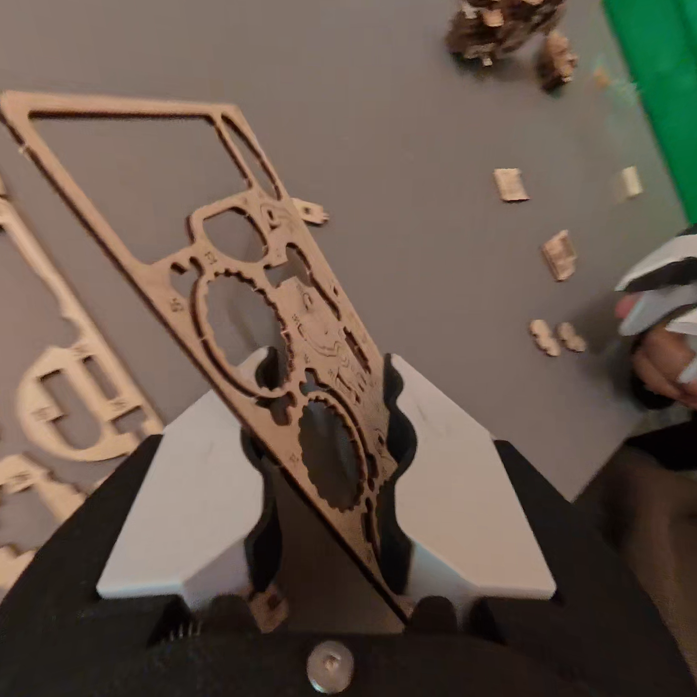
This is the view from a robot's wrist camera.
Q1. Between the partly built wooden model at pixel 506,15 and the grey table at pixel 377,124, how far is it?
A. 13 centimetres
B. 21 centimetres
A1. A. 13 centimetres

Q2. Between pixel 101,86 and the laser-cut wooden parts sheet at pixel 325,325, how far is it?
A. 23 centimetres
B. 12 centimetres
C. 43 centimetres
A2. B. 12 centimetres

Q3. Between pixel 37,621 and pixel 549,182, how far is it?
A. 37 centimetres
B. 19 centimetres
C. 72 centimetres
A3. A. 37 centimetres

Q4. Between pixel 691,259 and pixel 84,129, how far is it?
A. 27 centimetres
B. 15 centimetres
A4. A. 27 centimetres

Q5. Between pixel 172,92 and pixel 550,579, how far is it?
A. 7 centimetres
B. 20 centimetres
C. 12 centimetres
D. 34 centimetres
A5. B. 20 centimetres

Q6. What's the camera depth reading for the partly built wooden model at pixel 506,15?
A. 28 centimetres
B. 17 centimetres
A6. A. 28 centimetres

Q7. Can you tell me which is farther away, the grey table at pixel 377,124 or the laser-cut wooden parts sheet at pixel 325,325?
A. the grey table
B. the laser-cut wooden parts sheet
A7. A. the grey table

Q8. farther from camera: pixel 691,259 than pixel 172,92?
A. Yes
B. No
A8. A. Yes

